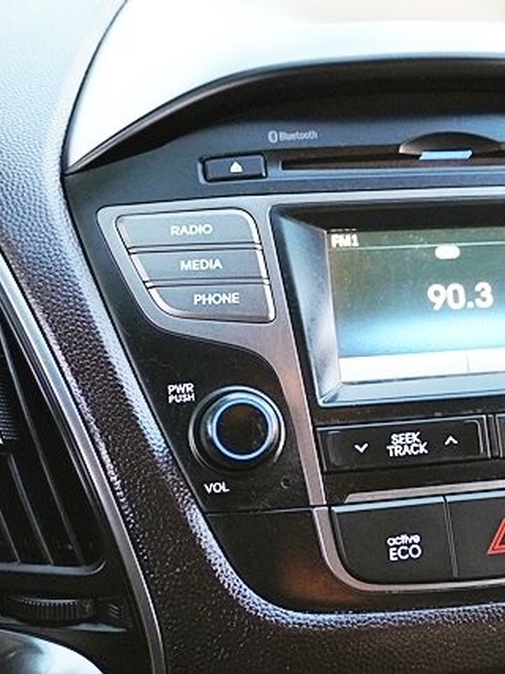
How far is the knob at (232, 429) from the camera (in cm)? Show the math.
Edges: (192, 432), (284, 432)
Real size ~ 3.0 cm
Apparent size = 284 - 192 = 92 px
Focal length ~ 1210 px
Distance = focal length * real size / apparent size = 1210 * 3.0 / 92 = 39.5 cm
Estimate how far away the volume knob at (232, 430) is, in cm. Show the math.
Edges: (192, 430), (283, 429)
Real size ~ 3.0 cm
Apparent size = sqrt((283 - 192)**2 + (430 - 429)**2) = 91 px
Distance = focal length * real size / apparent size = 1210 * 3.0 / 91 = 39.9 cm
